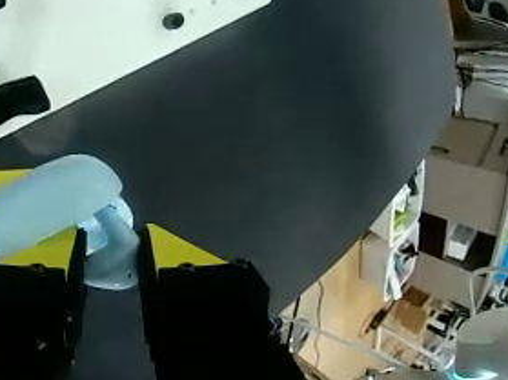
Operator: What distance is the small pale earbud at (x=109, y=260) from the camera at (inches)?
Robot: 4.0 in
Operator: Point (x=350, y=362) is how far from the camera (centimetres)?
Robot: 248.1 cm
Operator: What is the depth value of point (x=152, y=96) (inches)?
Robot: 9.9 in
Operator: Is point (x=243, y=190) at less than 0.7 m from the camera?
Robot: Yes
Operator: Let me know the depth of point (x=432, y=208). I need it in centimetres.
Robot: 181.7 cm
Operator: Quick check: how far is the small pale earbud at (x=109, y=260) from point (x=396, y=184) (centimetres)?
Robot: 48.5 cm
